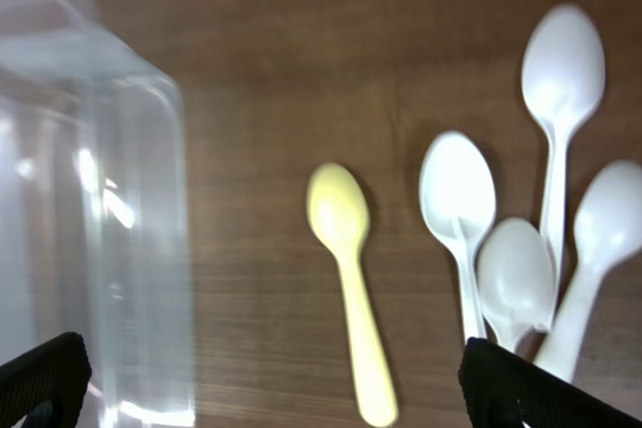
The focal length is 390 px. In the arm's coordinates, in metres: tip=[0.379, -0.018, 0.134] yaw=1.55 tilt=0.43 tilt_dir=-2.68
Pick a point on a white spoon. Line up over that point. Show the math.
White spoon: pixel (616, 218)
Spot straight below the gripper: (324, 258)
Offset right in the picture ≈ 0.148 m
Offset up in the picture ≈ 0.028 m
Picture right, in the arm's axes = (cos(yaw), sin(yaw)) = (cos(1.55), sin(1.55)) = (0.021, 1.000)
Picture up, in the arm's axes = (-sin(yaw), cos(yaw)) = (-1.000, 0.021)
Move = offset right × picture right + offset up × picture up = 0.148 × (0.021, 1.000) + 0.028 × (-1.000, 0.021) = (-0.025, 0.149) m
Target = tip + move = (0.379, -0.018) + (-0.025, 0.149) = (0.354, 0.131) m
Length of the move = √((-0.025)² + 0.149²) = 0.151 m
Lined up to begin with (within 0.02 m)? 0.151 ≥ 0.02, so no
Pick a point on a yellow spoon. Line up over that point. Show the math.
Yellow spoon: pixel (339, 218)
Spot straight below the gripper: (324, 258)
Offset right in the picture ≈ 0.008 m
Offset up in the picture ≈ 0.025 m
Picture right, in the arm's axes = (cos(yaw), sin(yaw)) = (cos(1.55), sin(1.55)) = (0.021, 1.000)
Picture up, in the arm's axes = (-sin(yaw), cos(yaw)) = (-1.000, 0.021)
Move = offset right × picture right + offset up × picture up = 0.008 × (0.021, 1.000) + 0.025 × (-1.000, 0.021) = (-0.025, 0.009) m
Target = tip + move = (0.379, -0.018) + (-0.025, 0.009) = (0.354, -0.009) m
Length of the move = √((-0.025)² + 0.009²) = 0.027 m
Lined up to begin with (within 0.02 m)? 0.027 ≥ 0.02, so no
